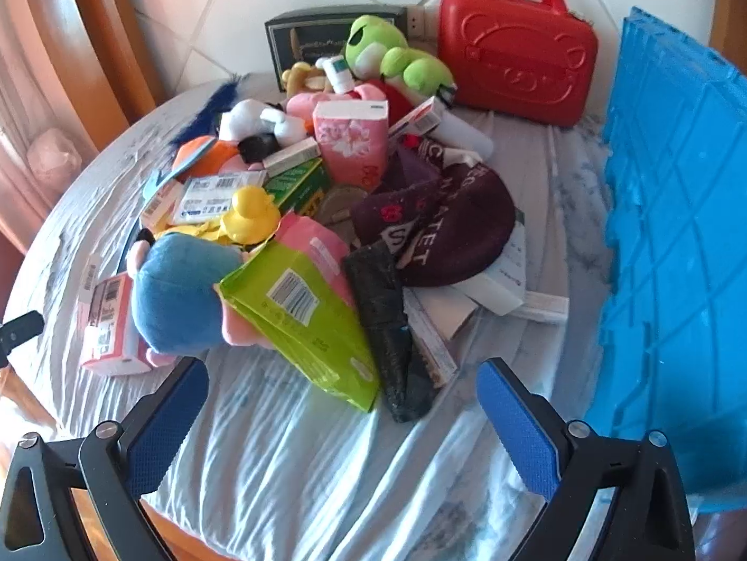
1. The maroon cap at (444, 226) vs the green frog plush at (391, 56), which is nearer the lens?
the maroon cap
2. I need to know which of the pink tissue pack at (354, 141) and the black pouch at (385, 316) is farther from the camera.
the pink tissue pack
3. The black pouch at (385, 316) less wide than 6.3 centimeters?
yep
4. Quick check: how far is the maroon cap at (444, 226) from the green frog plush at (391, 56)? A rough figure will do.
~31 centimeters
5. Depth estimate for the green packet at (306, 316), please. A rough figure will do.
~24 centimeters
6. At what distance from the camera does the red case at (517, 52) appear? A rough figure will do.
~40 centimeters
